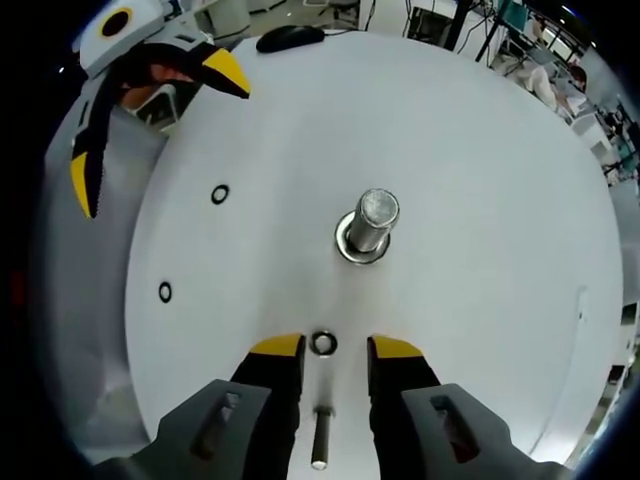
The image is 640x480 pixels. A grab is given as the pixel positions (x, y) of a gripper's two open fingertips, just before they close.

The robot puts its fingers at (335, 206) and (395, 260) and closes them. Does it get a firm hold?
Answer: Yes

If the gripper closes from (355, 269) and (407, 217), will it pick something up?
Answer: Yes

